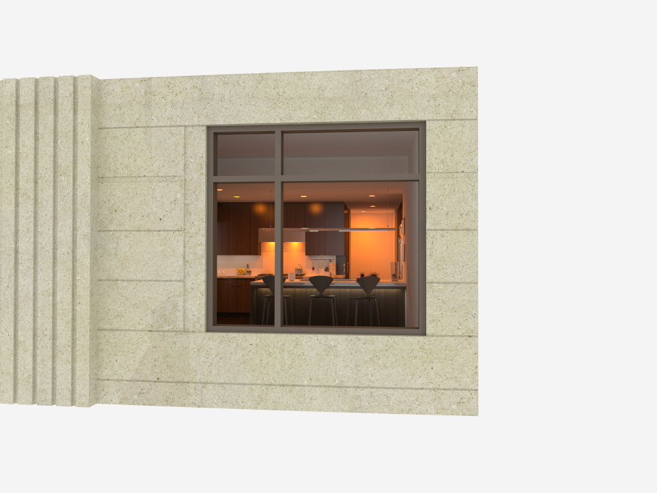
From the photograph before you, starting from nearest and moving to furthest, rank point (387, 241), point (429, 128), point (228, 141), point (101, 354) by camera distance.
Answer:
point (429, 128)
point (101, 354)
point (228, 141)
point (387, 241)

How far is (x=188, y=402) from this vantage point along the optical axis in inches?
237

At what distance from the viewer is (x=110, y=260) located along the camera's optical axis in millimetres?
6153

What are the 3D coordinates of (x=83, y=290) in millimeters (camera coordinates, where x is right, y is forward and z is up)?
(-2591, 6024, -465)

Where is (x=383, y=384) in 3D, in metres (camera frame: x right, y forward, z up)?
(0.56, 5.79, -1.40)

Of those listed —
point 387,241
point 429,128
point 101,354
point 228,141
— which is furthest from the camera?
point 387,241

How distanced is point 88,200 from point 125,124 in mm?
914

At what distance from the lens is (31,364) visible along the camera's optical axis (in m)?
6.10

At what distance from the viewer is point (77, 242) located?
6042 millimetres

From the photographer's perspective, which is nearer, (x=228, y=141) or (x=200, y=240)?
(x=200, y=240)

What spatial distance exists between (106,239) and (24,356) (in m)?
1.52

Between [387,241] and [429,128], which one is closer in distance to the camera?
[429,128]

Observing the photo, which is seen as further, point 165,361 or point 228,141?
point 228,141

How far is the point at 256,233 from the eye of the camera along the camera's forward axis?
1299 cm

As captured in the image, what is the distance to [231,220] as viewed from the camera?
13.0 m

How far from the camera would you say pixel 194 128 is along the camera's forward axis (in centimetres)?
607

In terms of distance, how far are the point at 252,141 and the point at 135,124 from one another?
214 cm

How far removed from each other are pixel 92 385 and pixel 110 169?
7.63 ft

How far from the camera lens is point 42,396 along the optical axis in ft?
19.9

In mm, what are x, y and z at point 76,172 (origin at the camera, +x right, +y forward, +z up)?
(-2697, 6094, 794)

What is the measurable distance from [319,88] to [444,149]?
4.68ft

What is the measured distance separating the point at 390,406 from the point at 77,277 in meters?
3.55

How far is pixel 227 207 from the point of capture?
514 inches
